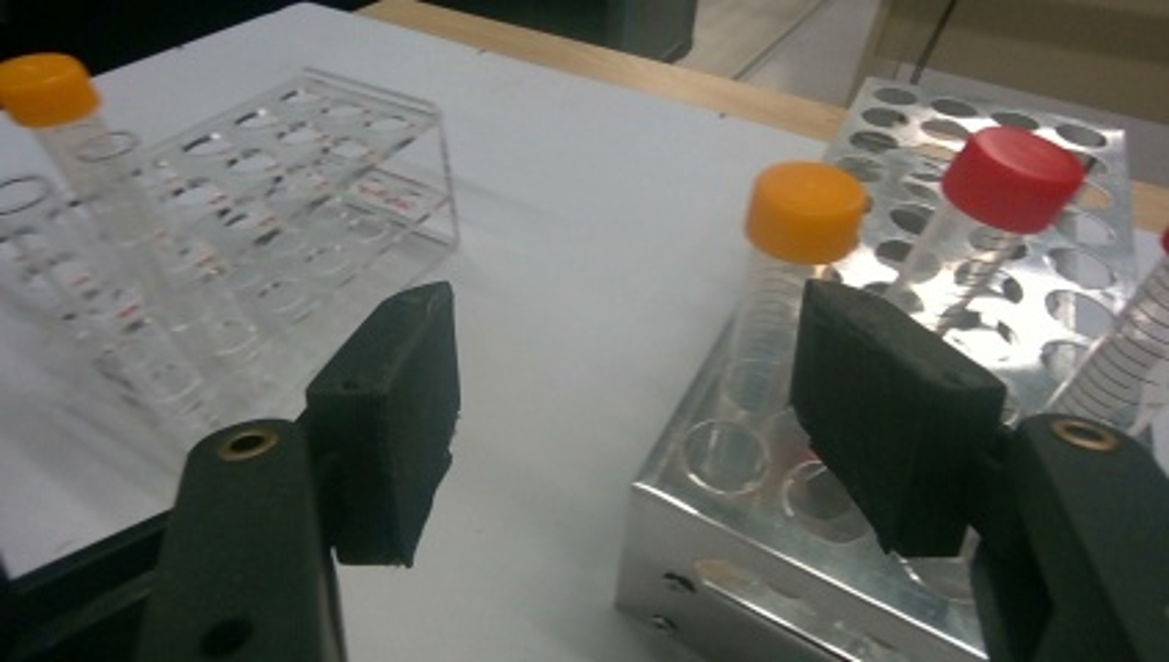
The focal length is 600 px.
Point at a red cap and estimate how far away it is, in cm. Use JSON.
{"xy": [1013, 180], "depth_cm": 10.6}
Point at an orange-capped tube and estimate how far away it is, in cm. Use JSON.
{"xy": [809, 199], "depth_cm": 10.9}
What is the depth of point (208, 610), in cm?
4.9
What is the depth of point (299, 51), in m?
0.460
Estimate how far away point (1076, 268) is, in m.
0.181
